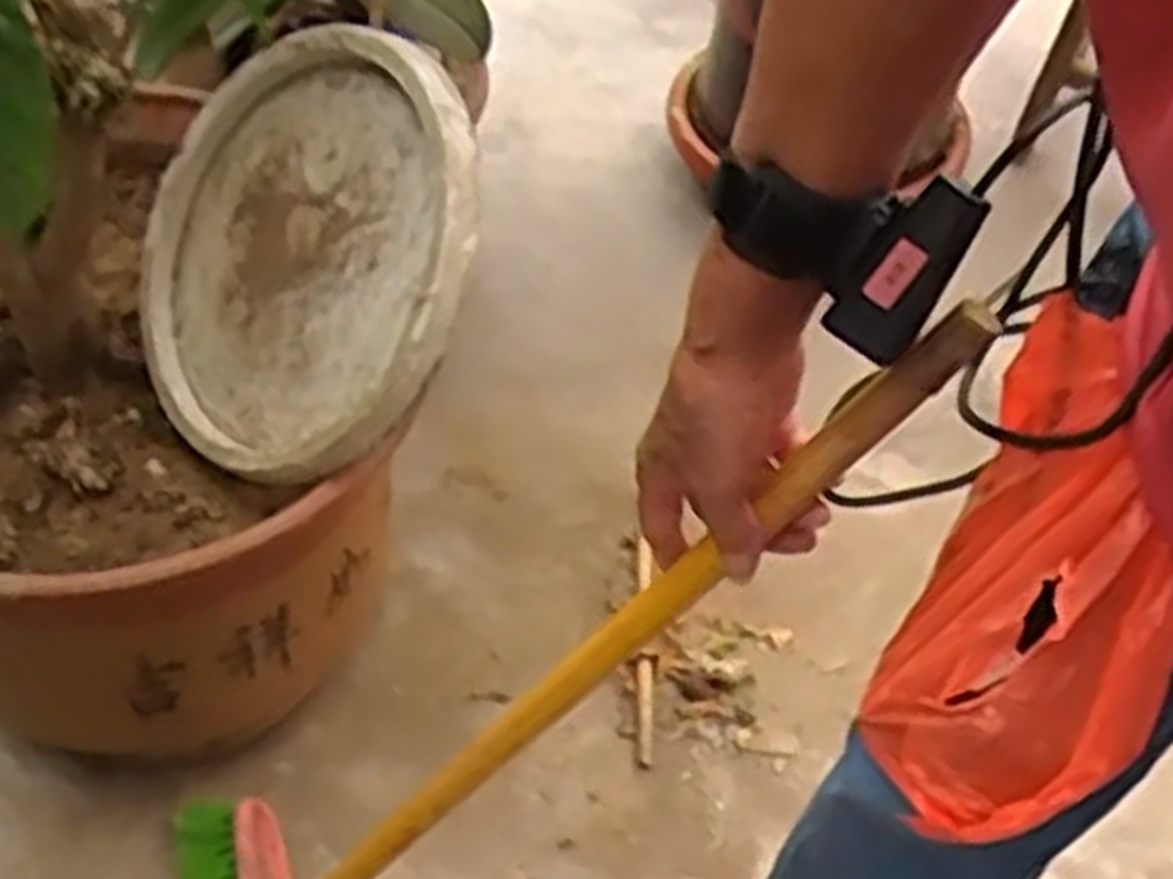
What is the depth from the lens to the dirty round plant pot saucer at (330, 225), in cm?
84.0
